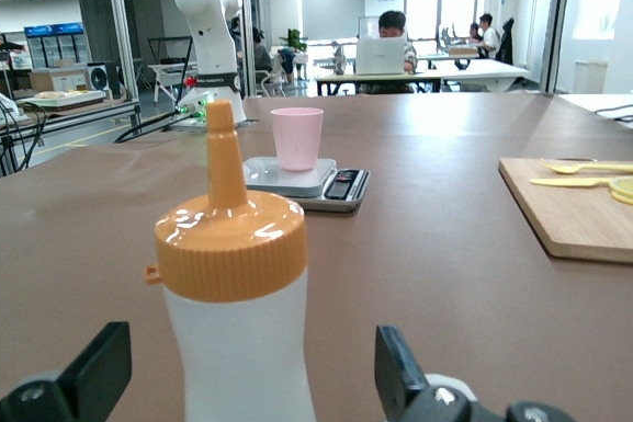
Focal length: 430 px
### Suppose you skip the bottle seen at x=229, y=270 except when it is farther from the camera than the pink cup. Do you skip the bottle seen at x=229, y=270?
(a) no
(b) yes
b

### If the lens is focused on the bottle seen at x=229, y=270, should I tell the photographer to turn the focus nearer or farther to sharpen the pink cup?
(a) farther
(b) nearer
a

